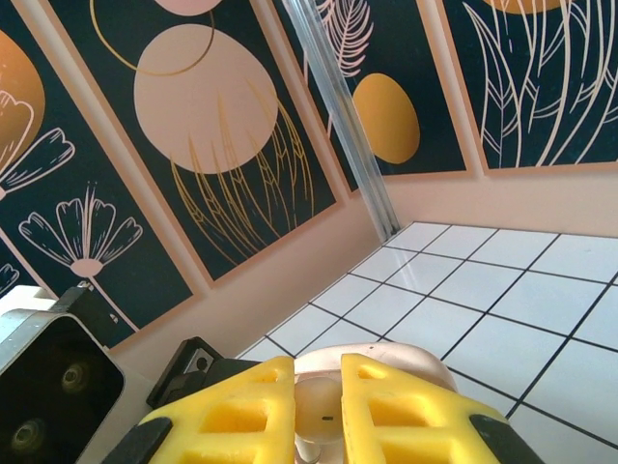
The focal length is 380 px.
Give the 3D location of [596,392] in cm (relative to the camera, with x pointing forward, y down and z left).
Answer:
(34.5, 14.3, -26.2)

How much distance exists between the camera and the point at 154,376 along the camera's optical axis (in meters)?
0.657

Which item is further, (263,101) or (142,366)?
(263,101)

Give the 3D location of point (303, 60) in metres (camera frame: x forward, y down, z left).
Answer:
(0.755, -0.349, 0.010)

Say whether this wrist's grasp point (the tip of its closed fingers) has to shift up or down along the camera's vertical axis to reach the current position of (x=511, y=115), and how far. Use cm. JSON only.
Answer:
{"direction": "up", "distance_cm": 20.6}

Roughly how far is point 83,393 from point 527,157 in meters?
0.607

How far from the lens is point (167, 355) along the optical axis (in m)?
0.666

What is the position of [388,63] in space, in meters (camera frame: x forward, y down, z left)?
(0.660, -0.300, -0.139)

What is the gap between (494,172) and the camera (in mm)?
611

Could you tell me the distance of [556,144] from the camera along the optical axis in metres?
0.512

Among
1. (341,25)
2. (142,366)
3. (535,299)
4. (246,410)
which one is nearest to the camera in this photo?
(246,410)

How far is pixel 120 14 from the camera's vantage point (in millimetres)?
588

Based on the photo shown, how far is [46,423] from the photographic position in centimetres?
10.8

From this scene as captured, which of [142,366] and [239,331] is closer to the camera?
[142,366]

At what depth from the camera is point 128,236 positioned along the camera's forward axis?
62.3 centimetres

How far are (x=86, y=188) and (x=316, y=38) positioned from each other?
0.500m

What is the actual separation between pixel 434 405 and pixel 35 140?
659 mm

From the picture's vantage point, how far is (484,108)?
0.568 meters

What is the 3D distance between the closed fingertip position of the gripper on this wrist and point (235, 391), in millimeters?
27

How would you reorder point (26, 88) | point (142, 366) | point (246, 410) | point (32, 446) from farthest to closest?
point (142, 366) > point (26, 88) > point (32, 446) > point (246, 410)

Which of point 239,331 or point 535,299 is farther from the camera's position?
point 239,331

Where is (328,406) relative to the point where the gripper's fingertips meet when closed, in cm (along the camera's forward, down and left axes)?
(-0.7, 0.4, -0.2)

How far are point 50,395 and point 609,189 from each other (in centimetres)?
61.1

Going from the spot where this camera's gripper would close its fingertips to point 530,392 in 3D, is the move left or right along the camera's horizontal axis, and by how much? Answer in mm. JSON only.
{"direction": "right", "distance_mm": 215}

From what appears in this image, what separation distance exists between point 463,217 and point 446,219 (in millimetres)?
45

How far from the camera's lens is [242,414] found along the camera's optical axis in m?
0.071

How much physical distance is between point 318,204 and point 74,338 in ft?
2.296
